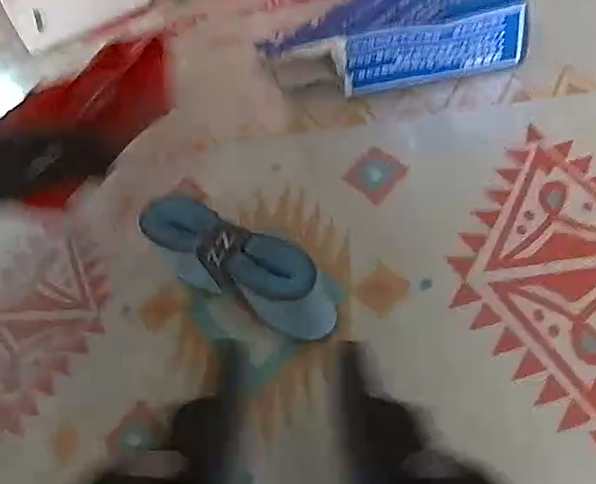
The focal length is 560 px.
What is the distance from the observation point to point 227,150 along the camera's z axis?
0.213 meters

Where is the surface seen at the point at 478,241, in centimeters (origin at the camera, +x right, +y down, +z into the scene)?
(5.3, 0.0, 15.9)

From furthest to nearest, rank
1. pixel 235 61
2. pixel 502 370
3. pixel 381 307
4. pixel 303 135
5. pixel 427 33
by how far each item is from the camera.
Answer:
pixel 235 61 → pixel 303 135 → pixel 427 33 → pixel 381 307 → pixel 502 370

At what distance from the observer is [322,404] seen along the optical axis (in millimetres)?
144

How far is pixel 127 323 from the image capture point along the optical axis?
0.583ft

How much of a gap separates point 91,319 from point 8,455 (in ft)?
0.188

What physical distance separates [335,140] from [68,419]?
0.439 ft

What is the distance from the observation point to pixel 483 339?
14.1 centimetres

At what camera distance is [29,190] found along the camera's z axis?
117 millimetres

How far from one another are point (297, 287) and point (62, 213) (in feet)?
0.423

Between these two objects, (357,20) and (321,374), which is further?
(357,20)

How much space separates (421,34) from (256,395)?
0.421 feet

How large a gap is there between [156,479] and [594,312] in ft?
0.386

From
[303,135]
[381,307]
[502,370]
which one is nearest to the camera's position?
[502,370]

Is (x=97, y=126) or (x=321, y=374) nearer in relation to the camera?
(x=321, y=374)

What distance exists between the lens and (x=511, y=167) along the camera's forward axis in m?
0.170

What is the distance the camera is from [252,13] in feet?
0.888

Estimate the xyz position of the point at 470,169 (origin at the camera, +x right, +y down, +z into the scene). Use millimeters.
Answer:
(57, -23, 175)

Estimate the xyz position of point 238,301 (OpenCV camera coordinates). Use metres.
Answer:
(-0.018, 0.018, 0.171)

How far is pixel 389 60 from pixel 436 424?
124 mm

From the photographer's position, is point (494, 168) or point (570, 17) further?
point (570, 17)

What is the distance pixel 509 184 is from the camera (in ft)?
0.547

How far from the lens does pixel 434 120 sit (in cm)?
19.2
